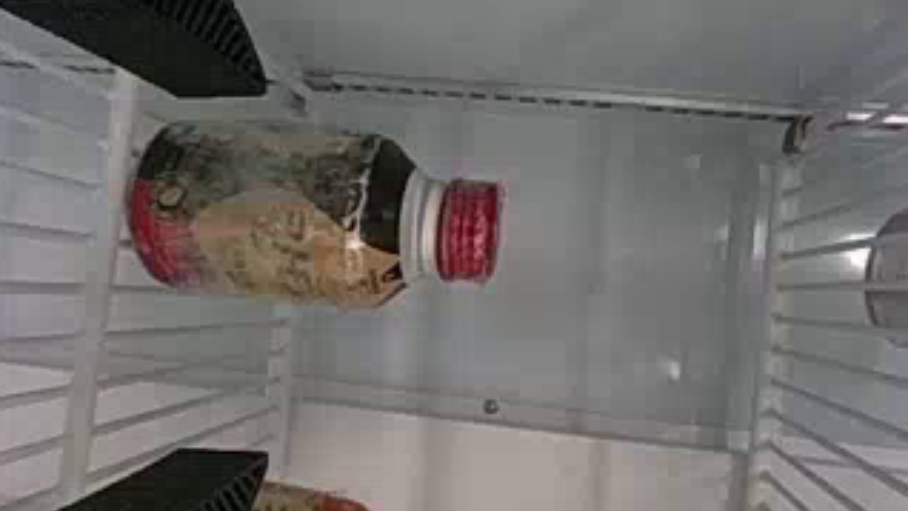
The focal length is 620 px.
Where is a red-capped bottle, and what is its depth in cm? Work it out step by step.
Location: (289, 212)
Opposite edges: (129, 195), (498, 236)
Size in the image = sqrt((498 - 129)**2 + (236 - 195)**2) = 371 px
Actual size ~ 13.0 cm
Depth = focal length * actual size / size in the image = 620 * 13.0 / 371 = 21.7 cm
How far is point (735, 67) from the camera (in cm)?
28.8
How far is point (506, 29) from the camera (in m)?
0.273
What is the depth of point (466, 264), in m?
0.222
